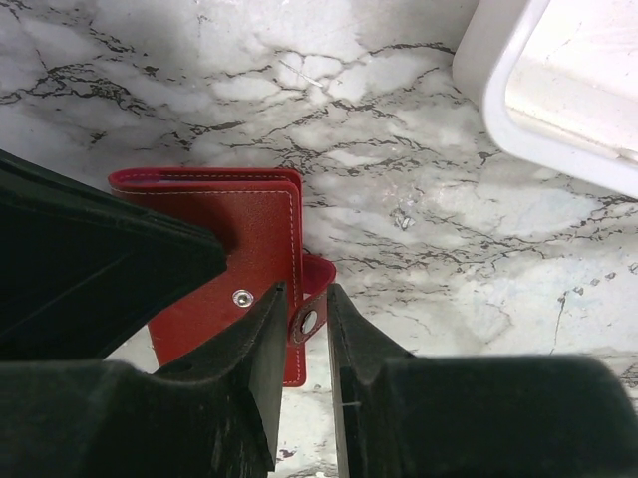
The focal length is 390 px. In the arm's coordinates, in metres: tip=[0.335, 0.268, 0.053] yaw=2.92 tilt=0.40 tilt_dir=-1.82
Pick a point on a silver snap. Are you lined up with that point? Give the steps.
Silver snap: at (242, 298)
Spot straight below the gripper: (307, 273)
Gap right in the image ≈ -0.027 m
Gap up in the image ≈ -0.010 m
Image right, in the arm's axes = (cos(yaw), sin(yaw)) = (cos(2.92), sin(2.92)) = (-0.976, 0.220)
Image up, in the arm's axes = (-sin(yaw), cos(yaw)) = (-0.220, -0.976)
Move = gap right * image right + gap up * image up = -0.027 * (-0.976, 0.220) + (-0.010) * (-0.220, -0.976) = (0.029, 0.004) m
Target = tip + move = (0.335, 0.268) + (0.029, 0.004) = (0.364, 0.272) m
Distance to move = sqrt(0.029^2 + 0.004^2) = 0.029 m
Lined up (within 0.02 m)? 0.029 >= 0.02, so no
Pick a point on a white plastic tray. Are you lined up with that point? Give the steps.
White plastic tray: at (548, 69)
Spot straight below the gripper: (307, 273)
Gap right in the image ≈ 0.094 m
Gap up in the image ≈ 0.075 m
Image right, in the arm's axes = (cos(yaw), sin(yaw)) = (cos(2.92), sin(2.92)) = (-0.976, 0.220)
Image up, in the arm's axes = (-sin(yaw), cos(yaw)) = (-0.220, -0.976)
Move = gap right * image right + gap up * image up = 0.094 * (-0.976, 0.220) + 0.075 * (-0.220, -0.976) = (-0.108, -0.053) m
Target = tip + move = (0.335, 0.268) + (-0.108, -0.053) = (0.227, 0.215) m
Distance to move = sqrt((-0.108)^2 + (-0.053)^2) = 0.120 m
Lined up (within 0.02 m)? 0.120 >= 0.02, so no
